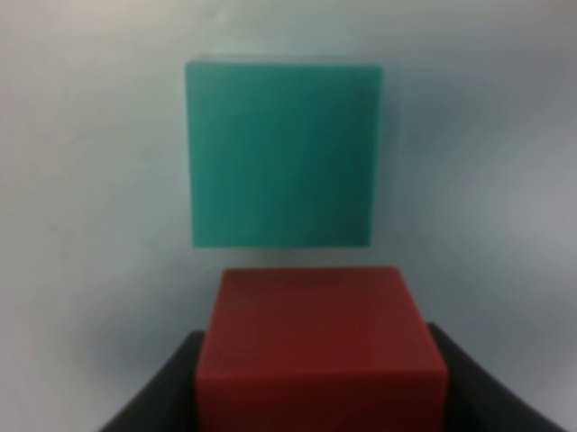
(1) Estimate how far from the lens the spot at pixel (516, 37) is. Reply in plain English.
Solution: Measured from the camera, the spot at pixel (516, 37) is 14.8 cm away.
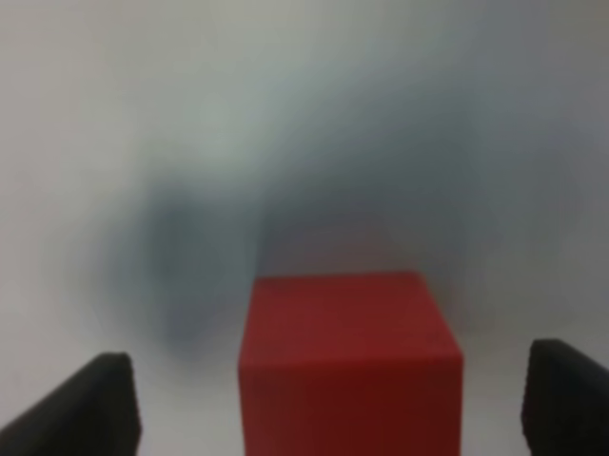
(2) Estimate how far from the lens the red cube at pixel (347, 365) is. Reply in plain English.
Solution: Measured from the camera, the red cube at pixel (347, 365) is 10.3 cm away.
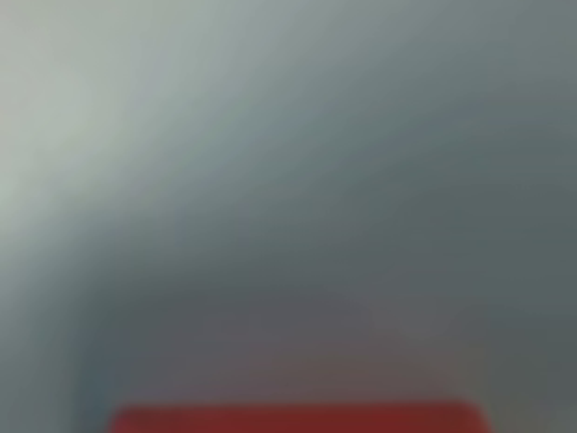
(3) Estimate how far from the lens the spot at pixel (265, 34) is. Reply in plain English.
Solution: Measured from the camera, the spot at pixel (265, 34) is 11.6 cm away.
